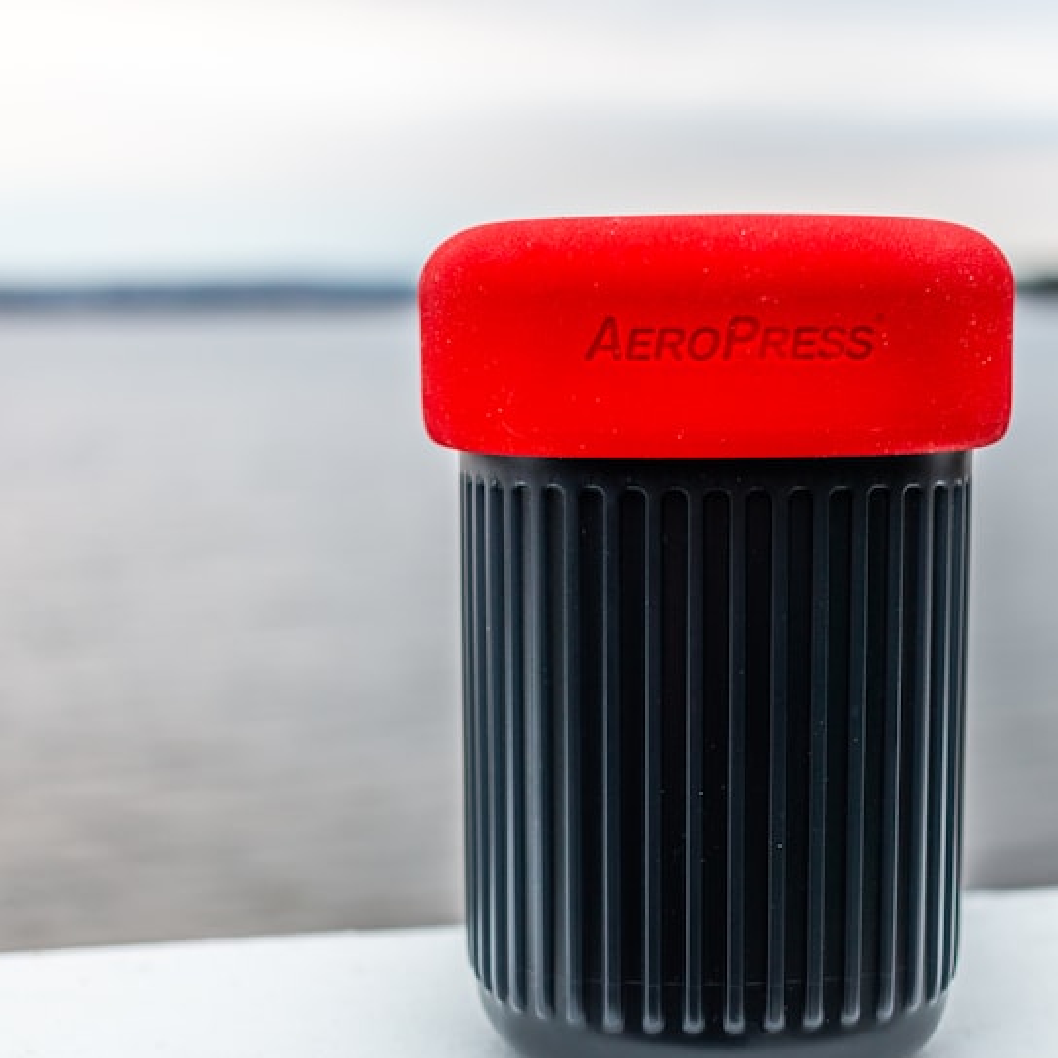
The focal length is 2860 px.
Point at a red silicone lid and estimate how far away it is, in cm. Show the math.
Pixel: (716, 337)
Opposite edges: (428, 337), (1009, 337)
Apparent size = 1009 - 428 = 581 px
Physical size: about 9.1 cm
Depth = focal length * physical size / apparent size = 2860 * 9.1 / 581 = 44.8 cm
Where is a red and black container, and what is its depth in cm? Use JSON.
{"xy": [716, 627], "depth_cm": 45.8}
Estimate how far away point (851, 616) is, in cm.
46.2
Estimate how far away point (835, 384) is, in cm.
44.9
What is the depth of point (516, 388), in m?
0.454
